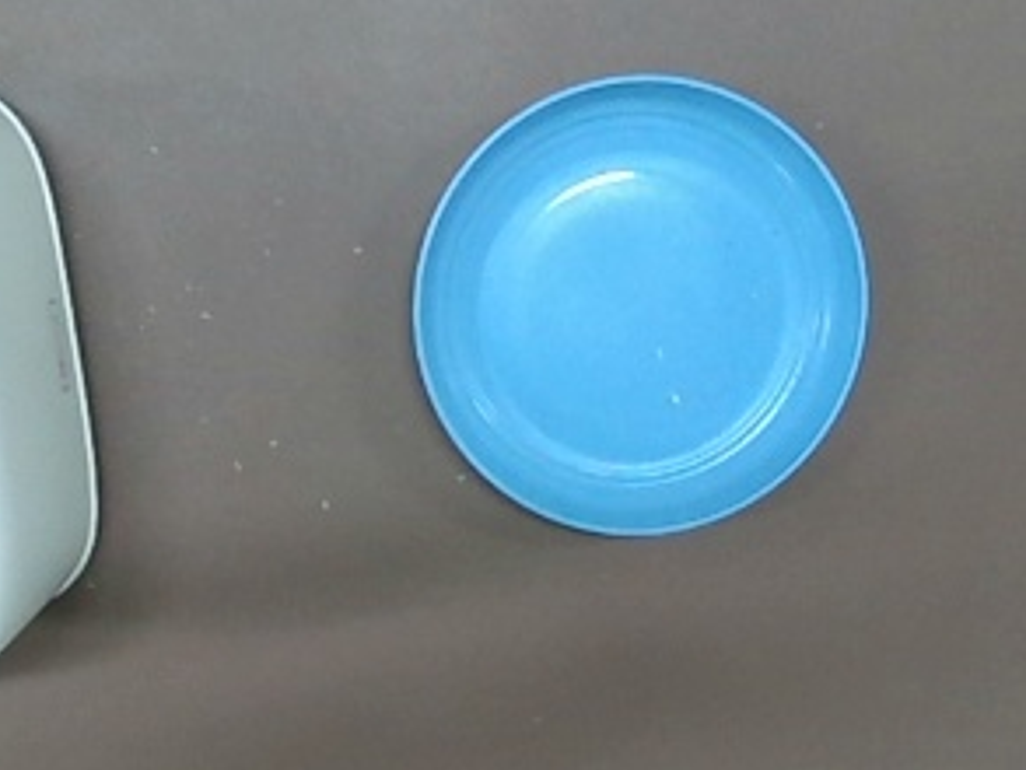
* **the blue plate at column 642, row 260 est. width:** 199 mm.
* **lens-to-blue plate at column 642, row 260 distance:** 602 mm.
